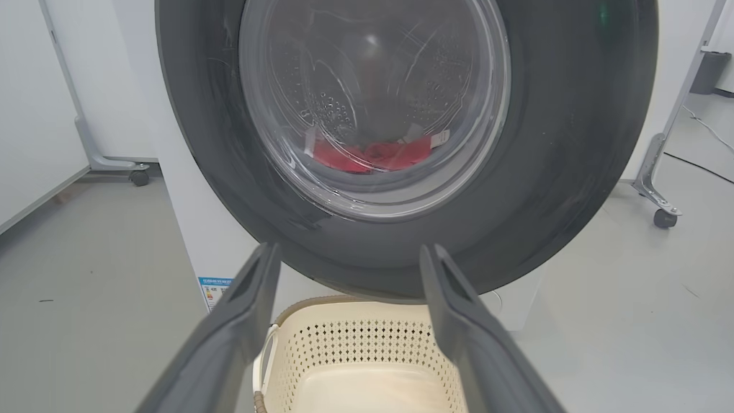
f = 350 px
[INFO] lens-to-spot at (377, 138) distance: 48.7 cm.
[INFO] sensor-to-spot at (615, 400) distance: 55.2 cm.
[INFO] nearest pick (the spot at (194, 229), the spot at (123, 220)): The spot at (194, 229).
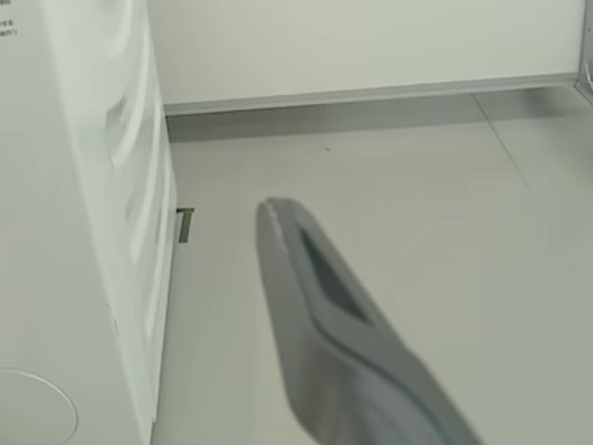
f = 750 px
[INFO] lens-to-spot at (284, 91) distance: 107.0 cm.
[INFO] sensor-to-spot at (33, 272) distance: 50.8 cm.
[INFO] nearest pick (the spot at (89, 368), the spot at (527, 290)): The spot at (89, 368).
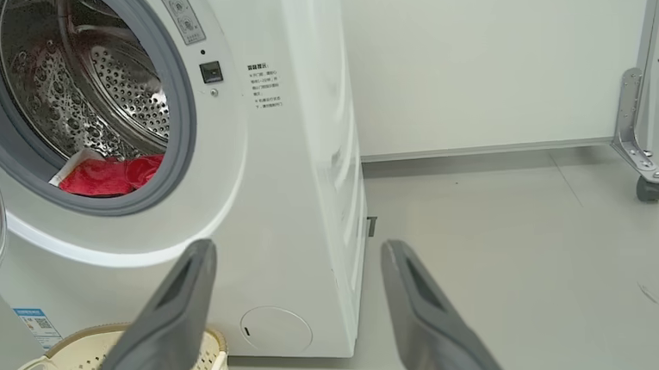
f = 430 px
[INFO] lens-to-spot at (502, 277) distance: 74.2 cm.
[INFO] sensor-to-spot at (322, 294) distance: 54.1 cm.
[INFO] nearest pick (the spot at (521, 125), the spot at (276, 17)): The spot at (276, 17).
